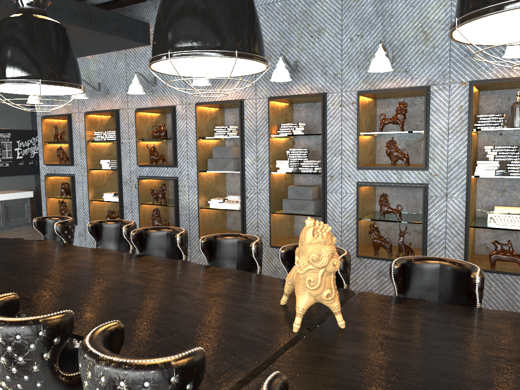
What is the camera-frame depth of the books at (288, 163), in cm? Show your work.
Opposite edges: (276, 163), (299, 164)
True size across the view ≈ 28.1 cm
Size in pixels = √((299 − 276)² + (164 − 163)²) = 23 px
Focal length ≈ 450 px
Depth = focal length × true size ÷ size in pixels = 450 × 28.1 ÷ 23 = 549.8 cm
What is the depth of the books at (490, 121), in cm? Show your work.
Opposite edges: (477, 121), (506, 121)
True size across the view ≈ 28.6 cm
Size in pixels = 506 − 477 = 29 px
Depth = focal length × true size ÷ size in pixels = 450 × 28.6 ÷ 29 = 443.8 cm
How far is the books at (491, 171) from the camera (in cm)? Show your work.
Opposite edges: (475, 172), (503, 172)
True size across the view ≈ 27.9 cm
Size in pixels = 503 − 475 = 28 px
Depth = focal length × true size ÷ size in pixels = 450 × 27.9 ÷ 28 = 448.4 cm
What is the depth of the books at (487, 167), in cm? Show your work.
Opposite edges: (476, 167), (498, 167)
True size across the view ≈ 22.4 cm
Size in pixels = 498 − 476 = 22 px
Depth = focal length × true size ÷ size in pixels = 450 × 22.4 ÷ 22 = 458.2 cm
